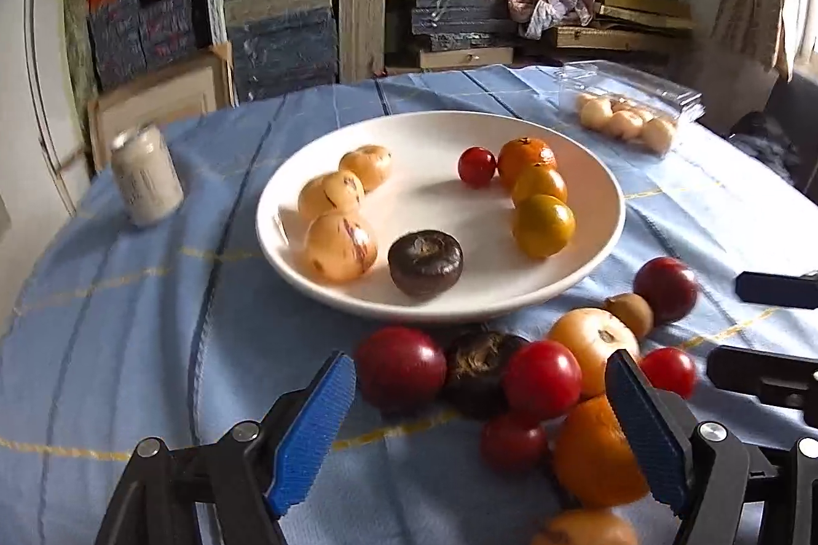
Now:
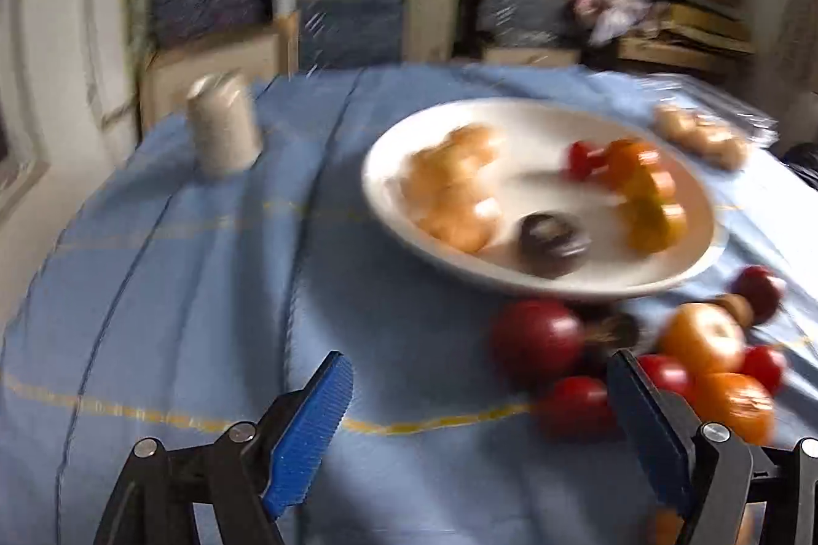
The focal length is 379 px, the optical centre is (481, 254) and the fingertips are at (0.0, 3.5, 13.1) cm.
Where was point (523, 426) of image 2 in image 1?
[393, 449]
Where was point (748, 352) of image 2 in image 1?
[643, 357]
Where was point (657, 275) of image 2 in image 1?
[544, 282]
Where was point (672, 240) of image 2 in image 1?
[564, 242]
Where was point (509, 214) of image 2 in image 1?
[387, 236]
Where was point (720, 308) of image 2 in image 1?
[612, 312]
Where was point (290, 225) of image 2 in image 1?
[202, 269]
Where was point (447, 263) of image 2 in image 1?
[323, 295]
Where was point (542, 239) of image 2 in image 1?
[408, 262]
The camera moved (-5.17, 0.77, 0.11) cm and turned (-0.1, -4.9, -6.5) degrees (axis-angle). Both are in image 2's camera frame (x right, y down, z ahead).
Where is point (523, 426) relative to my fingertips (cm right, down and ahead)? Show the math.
Same point in image 1: (393, 449)
Lens distortion: too large to triangulate
Depth by eye ~ 14.8 cm
Right of the camera ~ 1.7 cm
Down from the camera ~ 7.3 cm
Offset = (right, down, depth) - fingertips = (1.7, 7.3, 14.8) - (0.0, 3.5, 13.1) = (1.7, 3.8, 1.7) cm
Would closing now pinch that exact spot? no
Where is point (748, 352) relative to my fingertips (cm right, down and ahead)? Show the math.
Same point in image 1: (643, 357)
Lens distortion: too large to triangulate
Depth by eye ~ 15.7 cm
Right of the camera ~ 13.9 cm
Down from the camera ~ 5.1 cm
Offset = (right, down, depth) - fingertips = (13.9, 5.1, 15.7) - (0.0, 3.5, 13.1) = (13.9, 1.6, 2.6) cm
Would closing now pinch that exact spot? no
